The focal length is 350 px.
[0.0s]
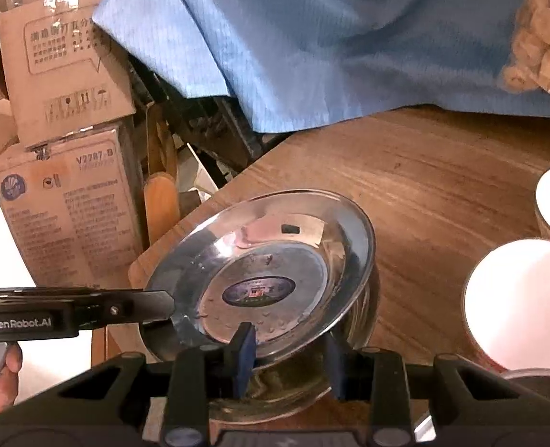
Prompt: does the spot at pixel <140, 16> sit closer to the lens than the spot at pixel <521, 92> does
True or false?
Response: False

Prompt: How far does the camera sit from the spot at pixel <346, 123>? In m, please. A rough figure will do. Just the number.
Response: 0.42

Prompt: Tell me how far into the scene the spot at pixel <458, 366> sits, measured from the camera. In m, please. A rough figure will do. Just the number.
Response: 0.08

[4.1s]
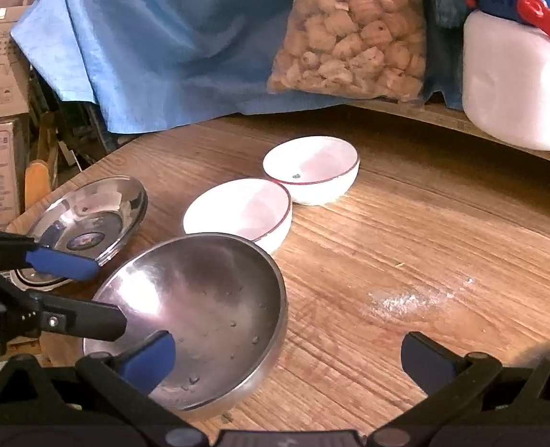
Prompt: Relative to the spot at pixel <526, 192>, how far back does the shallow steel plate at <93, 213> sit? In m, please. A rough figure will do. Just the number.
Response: 0.08

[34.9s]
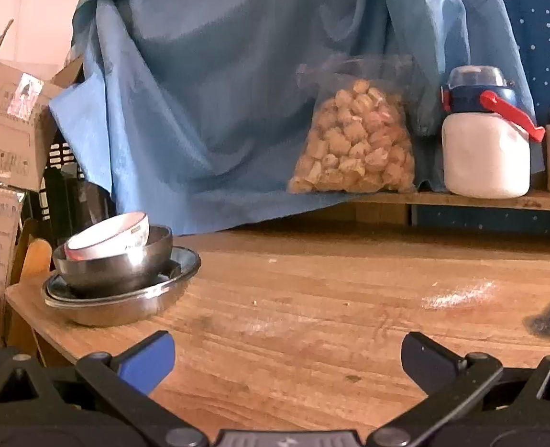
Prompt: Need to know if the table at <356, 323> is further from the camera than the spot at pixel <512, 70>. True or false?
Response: False

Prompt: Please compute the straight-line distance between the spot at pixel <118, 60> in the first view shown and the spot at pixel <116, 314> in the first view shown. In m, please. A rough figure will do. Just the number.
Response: 0.37

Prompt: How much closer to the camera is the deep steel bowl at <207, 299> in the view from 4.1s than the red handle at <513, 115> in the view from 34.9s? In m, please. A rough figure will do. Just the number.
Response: 0.11

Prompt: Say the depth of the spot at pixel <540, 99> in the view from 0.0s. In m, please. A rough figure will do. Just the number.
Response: 0.21

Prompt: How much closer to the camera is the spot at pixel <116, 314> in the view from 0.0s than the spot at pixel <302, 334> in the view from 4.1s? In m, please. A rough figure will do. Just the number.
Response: 0.03

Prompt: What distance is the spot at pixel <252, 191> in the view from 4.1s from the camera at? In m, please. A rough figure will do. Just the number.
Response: 0.30

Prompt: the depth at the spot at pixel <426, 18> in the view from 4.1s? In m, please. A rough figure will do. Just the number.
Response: 0.28

